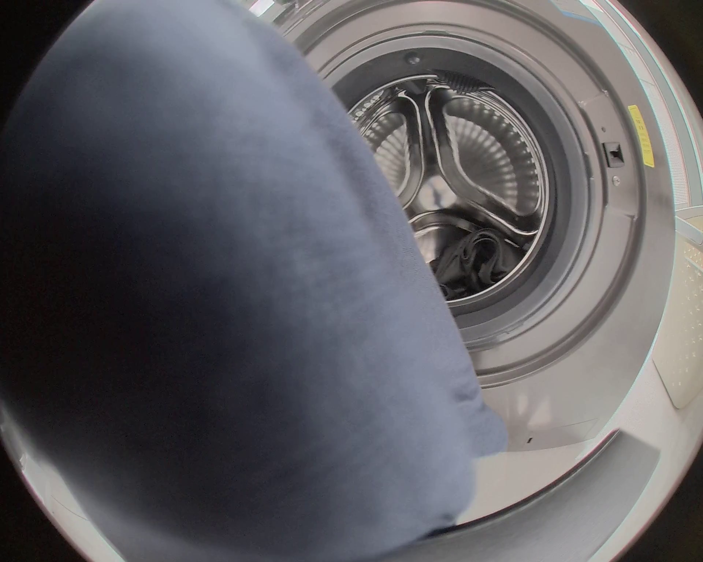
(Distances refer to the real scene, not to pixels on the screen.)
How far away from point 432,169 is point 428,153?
1.47 inches

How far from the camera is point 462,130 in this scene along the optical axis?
0.994ft

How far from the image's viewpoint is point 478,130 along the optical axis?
288 mm

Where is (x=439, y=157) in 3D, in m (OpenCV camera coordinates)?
(0.183, -0.262, 0.338)

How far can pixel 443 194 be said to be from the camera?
372 mm

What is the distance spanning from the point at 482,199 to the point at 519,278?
0.246 meters

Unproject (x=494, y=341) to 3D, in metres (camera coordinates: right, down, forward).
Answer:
(0.152, 0.065, 0.169)

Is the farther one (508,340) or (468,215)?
(468,215)

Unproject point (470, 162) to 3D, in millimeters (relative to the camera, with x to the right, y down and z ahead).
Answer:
(249, -250, 323)

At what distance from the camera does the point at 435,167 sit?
35.4 centimetres

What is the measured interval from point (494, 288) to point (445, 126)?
0.352 meters

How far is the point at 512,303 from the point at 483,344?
0.176 feet

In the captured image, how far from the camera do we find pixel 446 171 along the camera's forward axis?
34.6 centimetres

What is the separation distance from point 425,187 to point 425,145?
95 millimetres

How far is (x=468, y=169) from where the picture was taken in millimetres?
329

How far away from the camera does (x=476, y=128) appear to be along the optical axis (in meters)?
0.287

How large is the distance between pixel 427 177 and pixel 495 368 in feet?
1.255

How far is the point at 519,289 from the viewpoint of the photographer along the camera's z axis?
166mm

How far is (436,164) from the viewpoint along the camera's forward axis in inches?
13.72

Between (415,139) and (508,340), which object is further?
(415,139)
